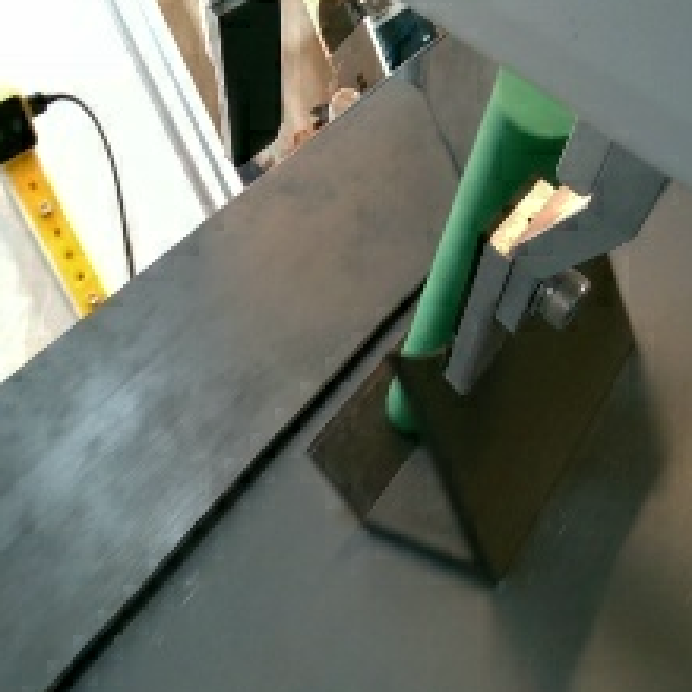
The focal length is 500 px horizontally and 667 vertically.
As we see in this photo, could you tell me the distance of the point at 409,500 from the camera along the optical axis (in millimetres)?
232

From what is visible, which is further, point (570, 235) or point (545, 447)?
point (545, 447)

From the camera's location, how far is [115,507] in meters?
0.348

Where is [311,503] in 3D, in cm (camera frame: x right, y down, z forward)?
(-2.1, 7.1, 29.9)

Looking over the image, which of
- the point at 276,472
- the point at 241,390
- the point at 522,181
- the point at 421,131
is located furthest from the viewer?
the point at 421,131

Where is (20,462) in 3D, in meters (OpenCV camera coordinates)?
(-0.250, 0.067, 0.363)

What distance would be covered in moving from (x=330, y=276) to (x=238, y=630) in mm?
271

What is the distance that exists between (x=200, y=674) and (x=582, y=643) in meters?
0.175

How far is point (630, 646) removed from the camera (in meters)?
0.141

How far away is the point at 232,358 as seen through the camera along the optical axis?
1.361 feet

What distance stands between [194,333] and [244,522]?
6.01 inches

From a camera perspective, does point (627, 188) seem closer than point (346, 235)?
Yes

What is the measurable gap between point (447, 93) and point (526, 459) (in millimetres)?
471

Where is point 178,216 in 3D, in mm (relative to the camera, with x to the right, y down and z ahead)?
(-199, -115, 574)

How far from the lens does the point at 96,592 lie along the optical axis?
12.58 inches

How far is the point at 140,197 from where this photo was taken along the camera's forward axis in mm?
554

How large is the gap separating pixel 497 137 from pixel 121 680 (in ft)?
0.930

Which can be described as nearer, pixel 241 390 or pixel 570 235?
pixel 570 235

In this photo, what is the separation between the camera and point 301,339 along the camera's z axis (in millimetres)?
426

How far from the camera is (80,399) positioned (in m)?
0.392

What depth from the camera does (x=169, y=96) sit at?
21.65 inches

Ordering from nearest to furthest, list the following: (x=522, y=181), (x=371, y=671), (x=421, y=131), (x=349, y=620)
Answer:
(x=522, y=181) → (x=371, y=671) → (x=349, y=620) → (x=421, y=131)

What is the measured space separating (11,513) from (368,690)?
0.301 meters
